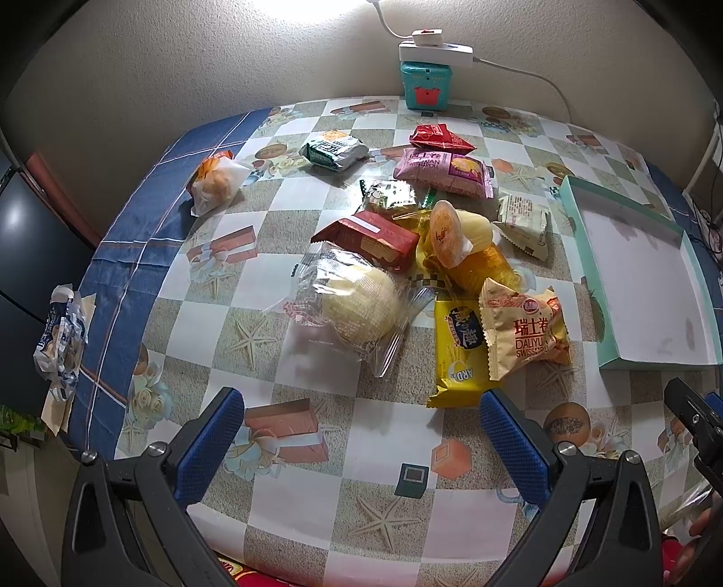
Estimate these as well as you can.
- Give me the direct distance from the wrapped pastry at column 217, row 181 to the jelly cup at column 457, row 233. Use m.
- About 0.298 m.
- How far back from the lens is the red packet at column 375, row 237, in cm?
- Roughly 21.5 cm from the viewpoint.
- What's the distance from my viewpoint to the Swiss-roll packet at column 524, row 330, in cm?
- 15.3 cm or so.
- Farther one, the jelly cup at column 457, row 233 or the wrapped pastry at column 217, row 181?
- The wrapped pastry sits farther back.
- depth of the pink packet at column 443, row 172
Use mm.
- Approximately 255 mm.
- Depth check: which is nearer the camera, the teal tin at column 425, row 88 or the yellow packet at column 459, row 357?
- Looks like the yellow packet.
